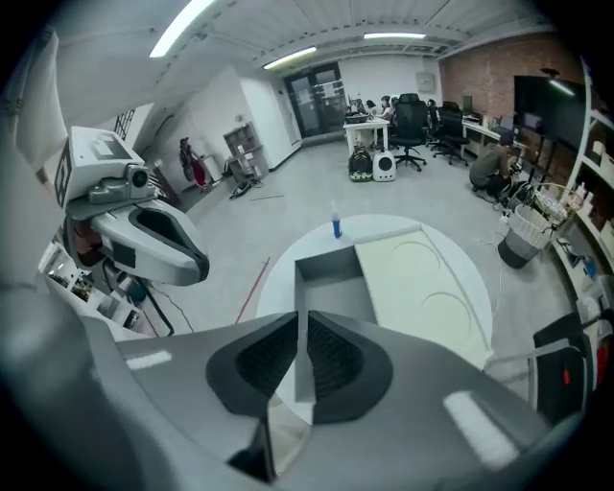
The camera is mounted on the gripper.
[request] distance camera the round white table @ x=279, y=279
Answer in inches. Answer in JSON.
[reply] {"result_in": 14.0}
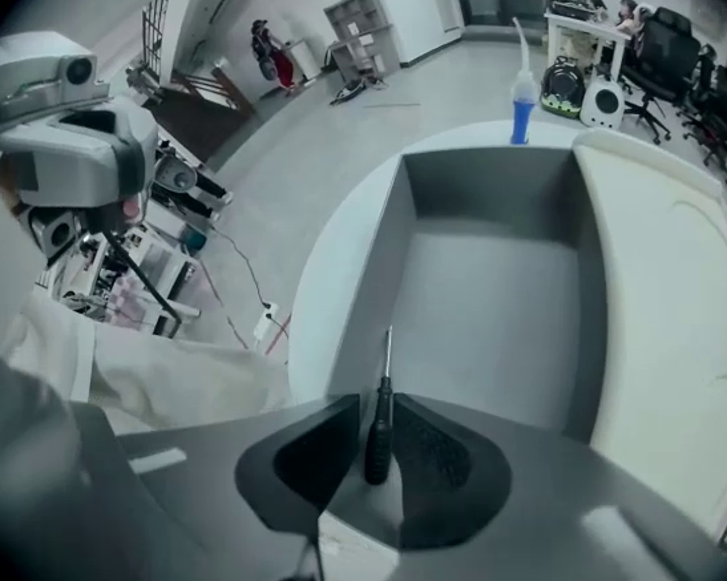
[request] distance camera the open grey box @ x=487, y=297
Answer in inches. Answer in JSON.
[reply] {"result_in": 5.7}
